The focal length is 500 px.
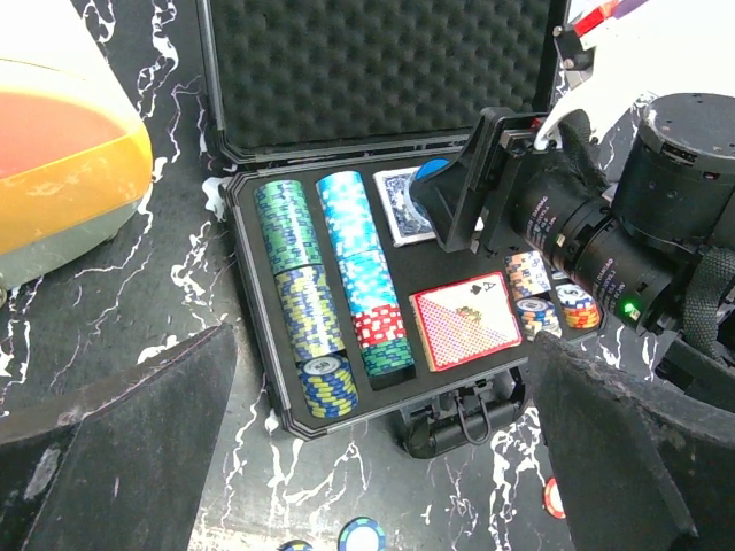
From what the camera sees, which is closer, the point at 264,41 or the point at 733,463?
the point at 733,463

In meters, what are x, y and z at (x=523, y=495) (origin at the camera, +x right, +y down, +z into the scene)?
(0.149, 0.210, 0.465)

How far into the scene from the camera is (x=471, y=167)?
30.6 cm

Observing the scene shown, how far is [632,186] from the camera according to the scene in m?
0.23

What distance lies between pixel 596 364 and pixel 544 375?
0.03 metres

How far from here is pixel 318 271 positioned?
0.38m

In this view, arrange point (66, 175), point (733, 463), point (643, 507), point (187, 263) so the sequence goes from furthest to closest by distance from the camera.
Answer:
point (187, 263)
point (66, 175)
point (643, 507)
point (733, 463)

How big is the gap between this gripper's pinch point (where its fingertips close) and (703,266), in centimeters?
16.6

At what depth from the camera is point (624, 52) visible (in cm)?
25.9

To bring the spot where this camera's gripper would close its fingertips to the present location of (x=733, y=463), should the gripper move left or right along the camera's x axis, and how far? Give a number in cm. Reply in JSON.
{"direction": "right", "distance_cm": 4.3}

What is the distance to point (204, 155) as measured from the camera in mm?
431

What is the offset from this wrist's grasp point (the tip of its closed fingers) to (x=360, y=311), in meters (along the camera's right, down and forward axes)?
(-0.009, 0.009, 0.235)

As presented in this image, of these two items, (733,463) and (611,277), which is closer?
(733,463)

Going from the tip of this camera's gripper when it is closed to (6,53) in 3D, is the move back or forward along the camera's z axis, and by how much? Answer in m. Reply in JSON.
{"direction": "forward", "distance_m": 0.025}

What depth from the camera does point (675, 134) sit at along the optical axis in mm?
200

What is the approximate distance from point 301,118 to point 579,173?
22.5 cm

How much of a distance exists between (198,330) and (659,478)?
370 mm

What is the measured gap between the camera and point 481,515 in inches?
17.56

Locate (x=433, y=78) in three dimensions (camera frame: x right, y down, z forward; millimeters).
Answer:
(60, -178, 448)

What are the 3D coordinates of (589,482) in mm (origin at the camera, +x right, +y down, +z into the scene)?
(48, 44, 103)

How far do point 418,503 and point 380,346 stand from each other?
158 millimetres

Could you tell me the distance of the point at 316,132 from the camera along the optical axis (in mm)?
417

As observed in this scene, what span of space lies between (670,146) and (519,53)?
1.042 ft

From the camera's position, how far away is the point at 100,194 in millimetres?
279

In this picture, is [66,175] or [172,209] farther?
[172,209]

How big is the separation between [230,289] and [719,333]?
13.27 inches

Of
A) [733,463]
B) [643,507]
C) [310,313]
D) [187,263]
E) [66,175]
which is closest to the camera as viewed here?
[733,463]
